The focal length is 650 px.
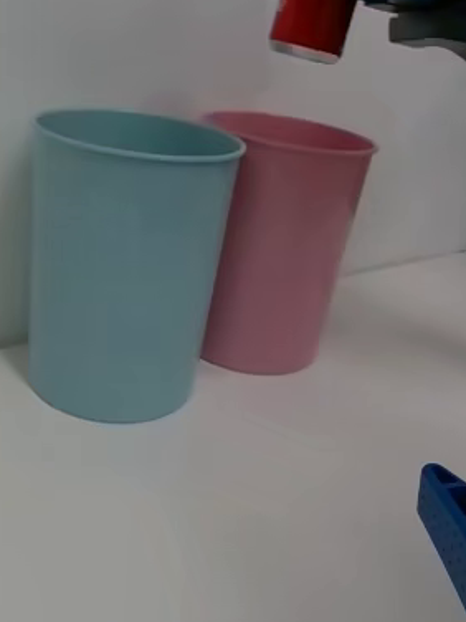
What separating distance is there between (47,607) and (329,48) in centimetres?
36.6

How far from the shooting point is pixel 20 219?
0.545 meters

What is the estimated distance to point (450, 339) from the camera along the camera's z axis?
743mm

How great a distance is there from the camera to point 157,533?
1.295 feet

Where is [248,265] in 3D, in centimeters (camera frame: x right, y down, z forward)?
(1.3, -3.9, 55.4)

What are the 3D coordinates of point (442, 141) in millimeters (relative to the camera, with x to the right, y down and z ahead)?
(287, -234, 915)

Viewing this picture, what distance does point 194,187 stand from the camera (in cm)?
43.7

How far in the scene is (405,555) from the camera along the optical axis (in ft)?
1.351

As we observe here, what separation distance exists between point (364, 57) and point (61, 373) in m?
0.504

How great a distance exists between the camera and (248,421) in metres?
0.527

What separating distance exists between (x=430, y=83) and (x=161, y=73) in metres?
0.420

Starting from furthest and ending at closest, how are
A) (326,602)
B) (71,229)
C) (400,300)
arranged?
(400,300) > (71,229) > (326,602)

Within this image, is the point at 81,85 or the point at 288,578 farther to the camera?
the point at 81,85

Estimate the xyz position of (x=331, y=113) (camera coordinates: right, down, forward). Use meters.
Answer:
(0.110, -0.223, 0.740)

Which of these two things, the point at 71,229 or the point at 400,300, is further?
the point at 400,300

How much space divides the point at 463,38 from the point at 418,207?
56.9cm

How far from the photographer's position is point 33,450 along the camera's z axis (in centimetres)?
44.6

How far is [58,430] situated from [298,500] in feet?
0.592

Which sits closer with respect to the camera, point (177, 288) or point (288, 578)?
point (288, 578)

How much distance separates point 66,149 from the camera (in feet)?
1.380

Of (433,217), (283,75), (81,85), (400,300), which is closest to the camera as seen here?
(81,85)

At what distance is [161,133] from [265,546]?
35.3 cm

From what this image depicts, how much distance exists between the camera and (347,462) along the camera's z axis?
494mm
